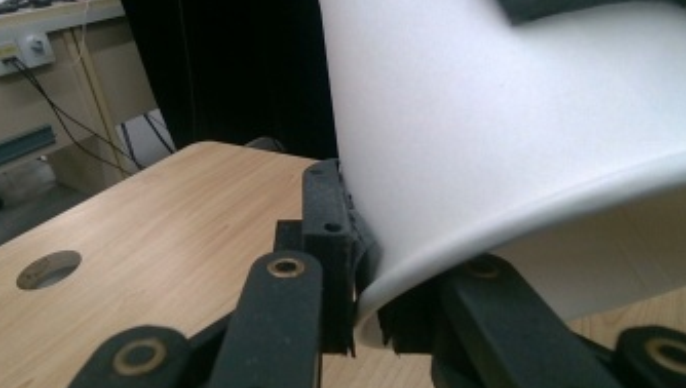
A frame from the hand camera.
* **the lip at pixel <376, 286> camera range (centimetres):** 7.8
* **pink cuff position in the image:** No pink cuff visible.
